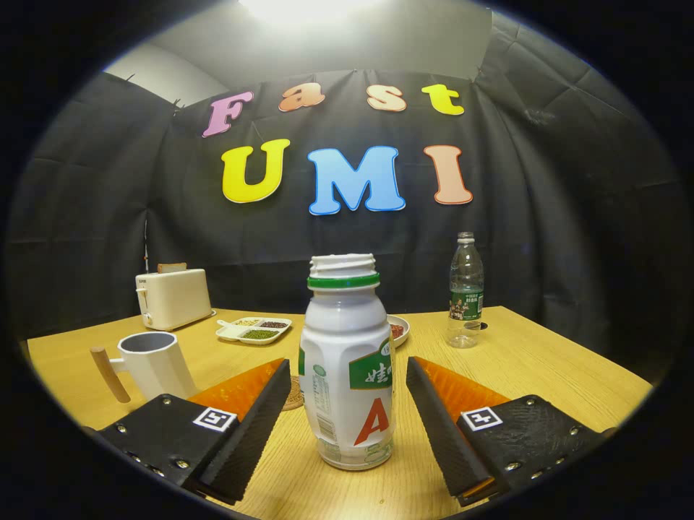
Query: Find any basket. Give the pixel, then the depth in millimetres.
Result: I can't find the basket in this picture.
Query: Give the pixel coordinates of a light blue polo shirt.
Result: I can't spot any light blue polo shirt.
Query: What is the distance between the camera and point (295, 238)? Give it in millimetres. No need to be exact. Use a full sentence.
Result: Seen from the camera, point (295, 238) lies at a depth of 895mm.
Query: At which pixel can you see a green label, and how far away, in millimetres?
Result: (465, 290), 346mm
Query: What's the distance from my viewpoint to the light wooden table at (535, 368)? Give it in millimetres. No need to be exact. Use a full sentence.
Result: In this image, the depth of the light wooden table at (535, 368) is roughly 221mm.
